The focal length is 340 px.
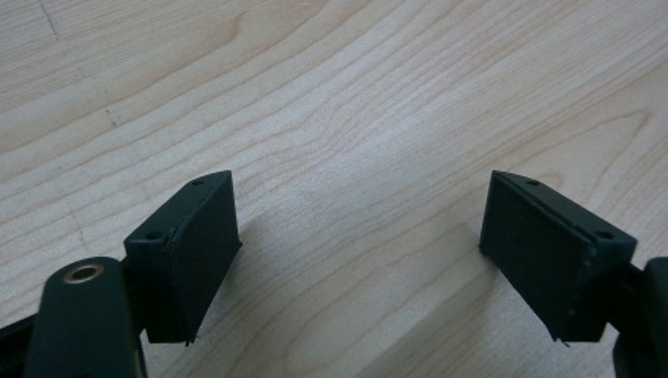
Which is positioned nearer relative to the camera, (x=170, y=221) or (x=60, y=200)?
(x=170, y=221)

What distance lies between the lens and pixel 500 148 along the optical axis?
4.65 inches

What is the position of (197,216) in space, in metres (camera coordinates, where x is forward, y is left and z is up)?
(0.070, 0.028, -0.006)

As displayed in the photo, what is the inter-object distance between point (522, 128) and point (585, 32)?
0.065 meters

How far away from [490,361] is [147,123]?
0.434ft

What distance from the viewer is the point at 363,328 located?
92mm

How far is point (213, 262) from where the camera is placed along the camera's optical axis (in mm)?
77

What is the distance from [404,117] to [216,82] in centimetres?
7.2

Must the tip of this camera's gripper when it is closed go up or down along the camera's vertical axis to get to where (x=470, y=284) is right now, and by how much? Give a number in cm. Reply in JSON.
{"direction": "down", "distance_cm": 2.0}

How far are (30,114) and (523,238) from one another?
0.165 meters

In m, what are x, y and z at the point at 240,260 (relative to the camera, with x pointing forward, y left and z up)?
(0.100, 0.028, -0.021)

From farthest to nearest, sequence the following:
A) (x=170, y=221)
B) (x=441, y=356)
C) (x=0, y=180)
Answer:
(x=0, y=180), (x=441, y=356), (x=170, y=221)

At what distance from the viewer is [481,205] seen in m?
0.109

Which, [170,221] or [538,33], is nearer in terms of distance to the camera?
[170,221]

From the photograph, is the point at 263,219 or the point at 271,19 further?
the point at 271,19

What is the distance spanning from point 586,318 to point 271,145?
0.317 ft

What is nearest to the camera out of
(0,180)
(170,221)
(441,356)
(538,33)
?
(170,221)

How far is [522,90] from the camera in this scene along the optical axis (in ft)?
0.428

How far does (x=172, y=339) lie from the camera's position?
67mm

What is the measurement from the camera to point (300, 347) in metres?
0.090

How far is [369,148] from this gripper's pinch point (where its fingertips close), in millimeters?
22

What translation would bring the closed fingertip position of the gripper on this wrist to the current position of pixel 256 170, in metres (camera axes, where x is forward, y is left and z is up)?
(0.000, 0.036, 0.014)

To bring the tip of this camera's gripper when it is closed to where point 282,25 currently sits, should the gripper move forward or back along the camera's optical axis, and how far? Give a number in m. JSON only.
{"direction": "forward", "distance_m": 0.032}

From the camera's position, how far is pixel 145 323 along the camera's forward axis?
6.6 centimetres

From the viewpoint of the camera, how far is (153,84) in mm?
130

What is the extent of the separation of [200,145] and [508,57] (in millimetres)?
125

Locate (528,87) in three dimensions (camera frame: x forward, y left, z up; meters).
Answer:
(0.131, -0.075, 0.039)
